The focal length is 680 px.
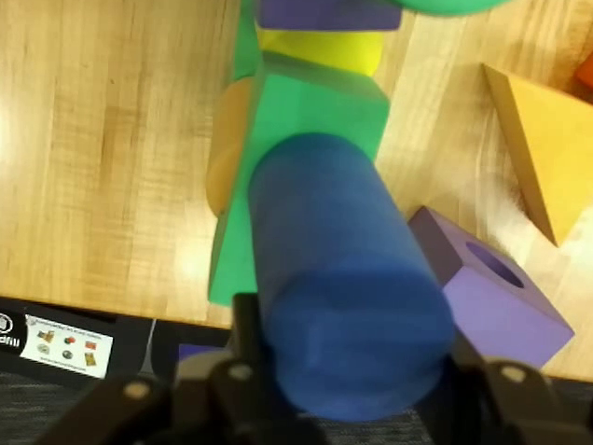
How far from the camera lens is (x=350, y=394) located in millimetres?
140

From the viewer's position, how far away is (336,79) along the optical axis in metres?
0.203

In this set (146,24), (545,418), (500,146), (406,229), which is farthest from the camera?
(500,146)

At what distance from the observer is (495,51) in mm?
385

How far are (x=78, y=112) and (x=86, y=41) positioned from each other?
39mm

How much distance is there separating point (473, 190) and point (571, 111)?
0.244 ft

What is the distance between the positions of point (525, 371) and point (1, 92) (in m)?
0.334

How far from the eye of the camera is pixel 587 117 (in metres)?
0.362

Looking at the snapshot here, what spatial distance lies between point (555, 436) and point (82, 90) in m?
0.331

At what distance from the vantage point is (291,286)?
13.7cm

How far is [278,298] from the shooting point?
13.8 centimetres

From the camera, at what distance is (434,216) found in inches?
15.77

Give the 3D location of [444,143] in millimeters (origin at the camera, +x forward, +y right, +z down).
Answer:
(404, 82, -44)

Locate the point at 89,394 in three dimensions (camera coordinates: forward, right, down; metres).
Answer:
(0.112, -0.035, 0.029)

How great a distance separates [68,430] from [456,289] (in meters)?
0.275

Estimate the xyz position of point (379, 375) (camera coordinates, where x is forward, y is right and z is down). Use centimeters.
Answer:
(14.0, 1.6, 3.1)

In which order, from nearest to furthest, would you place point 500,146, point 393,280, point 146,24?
point 393,280 < point 146,24 < point 500,146

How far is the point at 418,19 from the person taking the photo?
0.375m

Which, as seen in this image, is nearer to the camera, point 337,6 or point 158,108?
point 337,6

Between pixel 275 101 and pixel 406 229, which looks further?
pixel 275 101

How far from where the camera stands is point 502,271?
406 mm

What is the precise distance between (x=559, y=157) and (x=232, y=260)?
0.224 m

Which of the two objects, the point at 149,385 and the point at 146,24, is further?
the point at 146,24
